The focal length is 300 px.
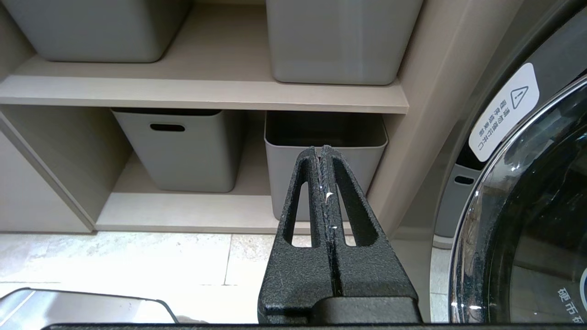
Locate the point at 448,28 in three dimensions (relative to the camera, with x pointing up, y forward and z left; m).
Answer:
(0.185, 0.393, -0.204)

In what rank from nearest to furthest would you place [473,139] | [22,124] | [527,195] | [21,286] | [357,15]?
[527,195] < [473,139] < [357,15] < [22,124] < [21,286]

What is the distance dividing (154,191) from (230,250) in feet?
0.946

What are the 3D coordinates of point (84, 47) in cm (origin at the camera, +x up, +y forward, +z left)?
(22.2, 54.6, 39.1)

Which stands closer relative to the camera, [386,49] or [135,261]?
[386,49]

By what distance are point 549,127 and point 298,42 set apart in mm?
359

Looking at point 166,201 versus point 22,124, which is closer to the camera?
point 22,124

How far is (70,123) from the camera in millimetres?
677

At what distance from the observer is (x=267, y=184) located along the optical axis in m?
0.900

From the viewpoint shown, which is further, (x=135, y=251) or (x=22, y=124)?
(x=135, y=251)

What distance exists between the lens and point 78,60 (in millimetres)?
566

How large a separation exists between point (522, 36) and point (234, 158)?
0.686 metres

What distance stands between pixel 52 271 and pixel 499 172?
0.961 metres

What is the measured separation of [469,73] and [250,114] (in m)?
0.784

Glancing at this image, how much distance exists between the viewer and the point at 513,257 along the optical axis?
0.965 feet

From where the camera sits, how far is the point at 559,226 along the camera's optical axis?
24.8 cm

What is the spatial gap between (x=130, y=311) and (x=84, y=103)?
35.5 centimetres

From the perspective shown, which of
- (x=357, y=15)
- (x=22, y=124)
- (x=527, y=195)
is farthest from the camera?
(x=22, y=124)

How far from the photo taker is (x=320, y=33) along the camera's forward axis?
47.2cm

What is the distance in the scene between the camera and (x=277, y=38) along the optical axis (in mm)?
483

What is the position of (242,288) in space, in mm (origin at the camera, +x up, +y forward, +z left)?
(-299, 733, 129)

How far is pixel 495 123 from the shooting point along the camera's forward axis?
295mm

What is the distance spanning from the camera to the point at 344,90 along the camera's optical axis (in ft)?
1.776
